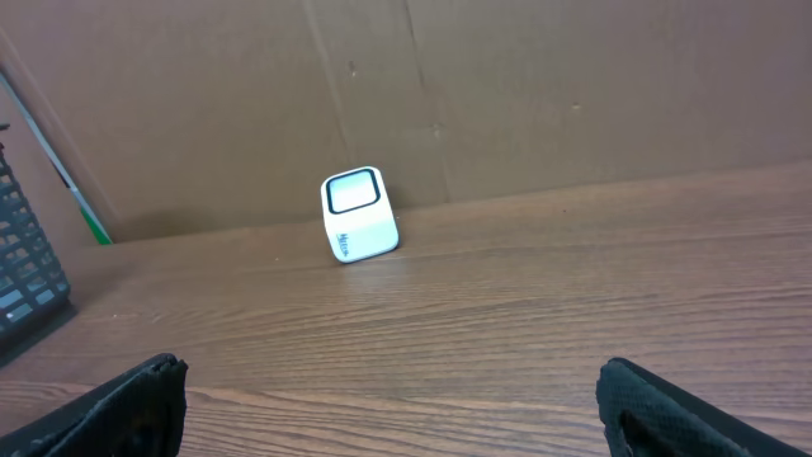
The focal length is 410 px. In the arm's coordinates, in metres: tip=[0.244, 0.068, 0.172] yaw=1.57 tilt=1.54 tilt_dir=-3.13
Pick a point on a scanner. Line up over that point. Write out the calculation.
Scanner: pixel (358, 215)
Spot straight below the gripper: below the image
Offset right in the image ~ -0.096 m
Offset up in the image ~ 0.415 m
Image right, in the arm's axes = (cos(yaw), sin(yaw)) = (cos(1.57), sin(1.57)) = (0.001, 1.000)
Image up, in the arm's axes = (-sin(yaw), cos(yaw)) = (-1.000, 0.001)
Move = offset right * image right + offset up * image up = -0.096 * (0.001, 1.000) + 0.415 * (-1.000, 0.001) = (-0.415, -0.096) m
New position = tip + move = (0.244, 0.068) + (-0.415, -0.096) = (-0.171, -0.028) m
Length of the move = sqrt((-0.415)**2 + (-0.096)**2) = 0.426 m
Already lined up (within 0.02 m)? 0.426 >= 0.02, so no
